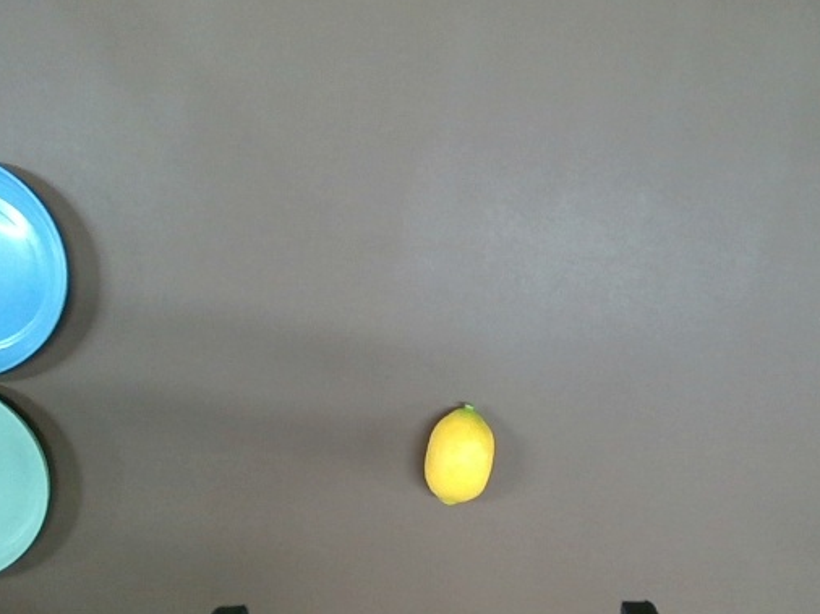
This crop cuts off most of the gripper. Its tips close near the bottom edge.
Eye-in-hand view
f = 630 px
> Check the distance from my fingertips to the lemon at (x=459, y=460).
Around 0.390 metres.
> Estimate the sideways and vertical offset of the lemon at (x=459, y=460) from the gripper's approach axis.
Left by 0.003 metres; down by 0.054 metres.
